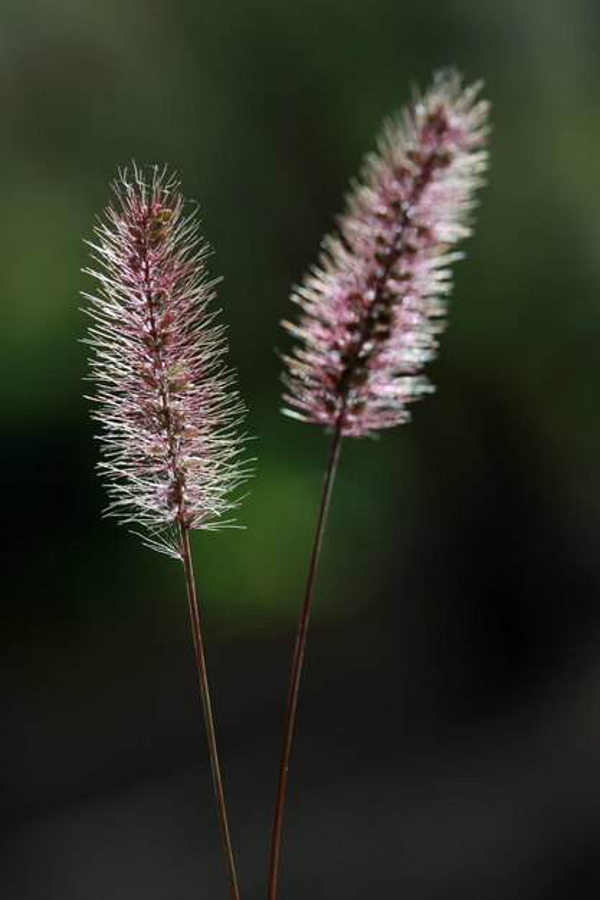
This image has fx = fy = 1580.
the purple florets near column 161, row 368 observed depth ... 212 mm
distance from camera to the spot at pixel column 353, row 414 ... 209 mm
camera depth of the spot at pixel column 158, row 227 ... 209 mm
